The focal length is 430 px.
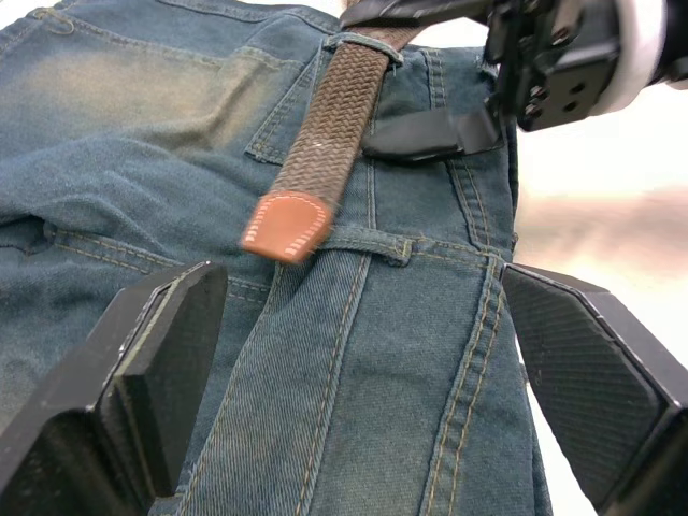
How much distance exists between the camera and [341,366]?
143 millimetres

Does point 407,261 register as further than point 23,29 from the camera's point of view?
No

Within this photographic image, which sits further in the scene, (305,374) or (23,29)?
(23,29)

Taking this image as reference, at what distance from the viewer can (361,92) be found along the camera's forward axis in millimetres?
211

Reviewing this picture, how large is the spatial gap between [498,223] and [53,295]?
184 mm

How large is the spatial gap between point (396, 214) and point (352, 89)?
0.07 meters

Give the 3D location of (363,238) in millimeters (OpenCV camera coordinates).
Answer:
(8, -8, 170)

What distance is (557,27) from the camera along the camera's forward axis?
153 mm

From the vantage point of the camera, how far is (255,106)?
9.19 inches

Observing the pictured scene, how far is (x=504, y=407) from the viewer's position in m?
0.14

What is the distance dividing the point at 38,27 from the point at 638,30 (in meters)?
0.32

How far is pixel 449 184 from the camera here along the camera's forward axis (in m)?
0.20

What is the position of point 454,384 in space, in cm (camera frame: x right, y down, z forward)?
(3.6, 4.2, 14.0)

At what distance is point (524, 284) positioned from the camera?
0.308ft

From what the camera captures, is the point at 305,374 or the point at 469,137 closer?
the point at 305,374

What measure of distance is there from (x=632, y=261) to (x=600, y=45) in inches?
4.52

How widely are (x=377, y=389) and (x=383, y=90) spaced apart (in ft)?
0.54

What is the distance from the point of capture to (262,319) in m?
0.16

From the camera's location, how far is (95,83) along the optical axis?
24.5cm

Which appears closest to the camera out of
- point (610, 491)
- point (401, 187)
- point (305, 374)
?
point (610, 491)

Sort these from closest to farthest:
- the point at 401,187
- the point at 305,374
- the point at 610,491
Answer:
the point at 610,491 → the point at 305,374 → the point at 401,187

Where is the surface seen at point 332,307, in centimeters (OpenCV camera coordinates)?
(-0.4, 1.8, 15.4)

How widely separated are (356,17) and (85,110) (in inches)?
6.18
